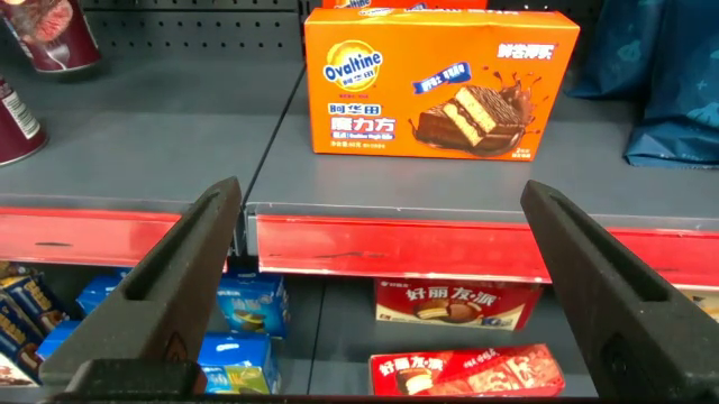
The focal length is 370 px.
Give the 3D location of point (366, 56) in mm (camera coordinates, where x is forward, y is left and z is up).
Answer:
(260, -6, 104)

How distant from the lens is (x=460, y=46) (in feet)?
0.83

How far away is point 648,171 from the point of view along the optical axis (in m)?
0.29

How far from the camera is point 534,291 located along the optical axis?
57.0cm

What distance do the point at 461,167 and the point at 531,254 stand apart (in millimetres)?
83

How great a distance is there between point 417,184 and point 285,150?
11.4 cm

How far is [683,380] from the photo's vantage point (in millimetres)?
61

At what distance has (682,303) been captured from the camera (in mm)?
75

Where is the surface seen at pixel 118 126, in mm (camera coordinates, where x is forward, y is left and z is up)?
(344, 226, 72)

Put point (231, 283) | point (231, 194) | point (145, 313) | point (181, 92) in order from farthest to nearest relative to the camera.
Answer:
1. point (231, 283)
2. point (181, 92)
3. point (231, 194)
4. point (145, 313)

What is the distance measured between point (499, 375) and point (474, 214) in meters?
0.33

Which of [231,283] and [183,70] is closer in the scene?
[183,70]

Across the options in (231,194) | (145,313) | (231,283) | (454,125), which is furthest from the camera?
(231,283)

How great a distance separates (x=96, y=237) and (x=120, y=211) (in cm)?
2.6

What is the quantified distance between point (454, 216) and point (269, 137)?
6.95 inches

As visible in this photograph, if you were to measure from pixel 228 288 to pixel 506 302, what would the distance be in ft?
1.45

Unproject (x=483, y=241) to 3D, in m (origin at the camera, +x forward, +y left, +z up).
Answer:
(0.254, -0.087, -0.027)

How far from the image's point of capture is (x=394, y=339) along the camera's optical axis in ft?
2.09

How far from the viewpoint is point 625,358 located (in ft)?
0.24

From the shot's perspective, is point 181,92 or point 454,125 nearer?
point 454,125

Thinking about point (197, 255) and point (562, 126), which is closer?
point (197, 255)

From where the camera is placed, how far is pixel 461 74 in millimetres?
262

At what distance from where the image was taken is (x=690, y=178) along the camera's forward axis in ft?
0.91
